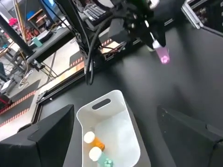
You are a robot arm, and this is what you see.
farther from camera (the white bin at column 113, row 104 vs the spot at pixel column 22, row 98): spot at pixel column 22, row 98
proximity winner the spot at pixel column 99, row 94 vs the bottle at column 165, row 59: bottle at column 165, row 59
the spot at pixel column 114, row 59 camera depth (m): 0.658
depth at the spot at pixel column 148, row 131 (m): 0.360
